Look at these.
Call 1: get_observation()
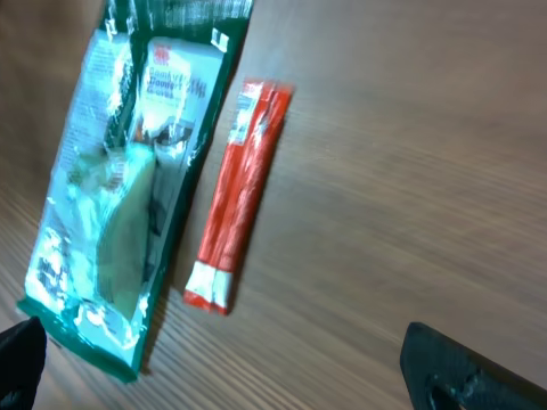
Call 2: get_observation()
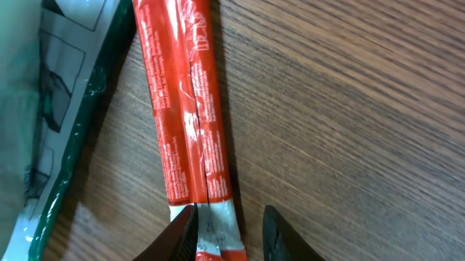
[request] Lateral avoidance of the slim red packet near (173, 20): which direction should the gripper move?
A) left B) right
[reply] B)
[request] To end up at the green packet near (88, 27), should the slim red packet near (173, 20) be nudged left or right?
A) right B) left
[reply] B)
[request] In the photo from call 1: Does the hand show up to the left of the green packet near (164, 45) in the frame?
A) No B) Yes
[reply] A)
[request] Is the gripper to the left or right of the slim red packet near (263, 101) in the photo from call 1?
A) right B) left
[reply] B)
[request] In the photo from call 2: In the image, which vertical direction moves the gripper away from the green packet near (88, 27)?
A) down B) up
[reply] A)
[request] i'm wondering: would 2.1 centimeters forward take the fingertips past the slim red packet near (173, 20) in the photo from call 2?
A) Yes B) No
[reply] B)
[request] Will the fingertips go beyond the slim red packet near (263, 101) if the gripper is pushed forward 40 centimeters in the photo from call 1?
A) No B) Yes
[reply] B)
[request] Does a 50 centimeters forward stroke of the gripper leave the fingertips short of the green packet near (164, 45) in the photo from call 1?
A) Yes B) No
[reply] B)
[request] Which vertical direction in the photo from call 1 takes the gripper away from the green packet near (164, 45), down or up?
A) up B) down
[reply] B)
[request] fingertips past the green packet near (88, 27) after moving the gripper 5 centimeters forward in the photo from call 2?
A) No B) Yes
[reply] B)
